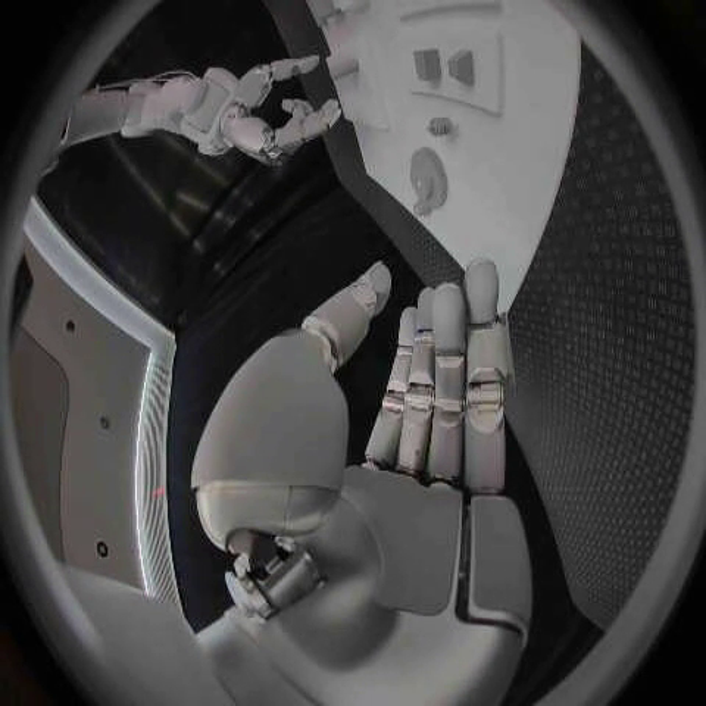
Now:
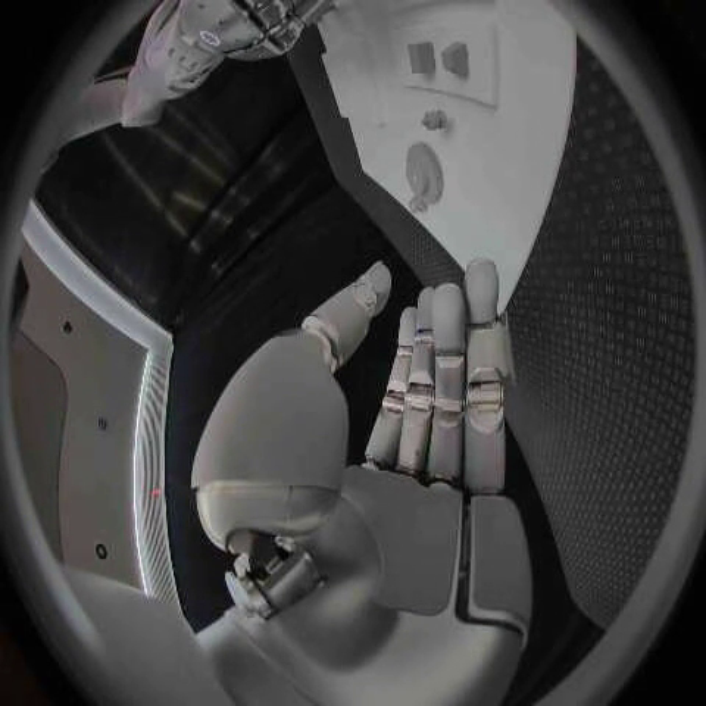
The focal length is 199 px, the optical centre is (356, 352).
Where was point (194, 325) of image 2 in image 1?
[197, 325]
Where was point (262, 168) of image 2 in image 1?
[265, 169]
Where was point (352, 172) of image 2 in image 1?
[355, 175]
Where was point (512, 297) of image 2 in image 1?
[514, 301]
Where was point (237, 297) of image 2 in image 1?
[240, 298]
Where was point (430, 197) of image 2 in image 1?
[434, 202]
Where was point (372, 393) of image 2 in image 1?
[373, 393]
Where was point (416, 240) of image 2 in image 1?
[420, 243]
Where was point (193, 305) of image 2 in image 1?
[195, 305]
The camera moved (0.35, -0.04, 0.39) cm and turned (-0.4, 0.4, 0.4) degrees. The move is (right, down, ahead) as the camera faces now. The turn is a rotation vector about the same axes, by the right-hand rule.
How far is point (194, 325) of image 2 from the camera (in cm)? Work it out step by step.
Match in image 1: (197, 325)
Lens distortion: too large to triangulate
Depth ~ 130.2 cm
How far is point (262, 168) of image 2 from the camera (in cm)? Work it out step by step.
Match in image 1: (265, 169)
Lens distortion: too large to triangulate
Depth ~ 97.5 cm
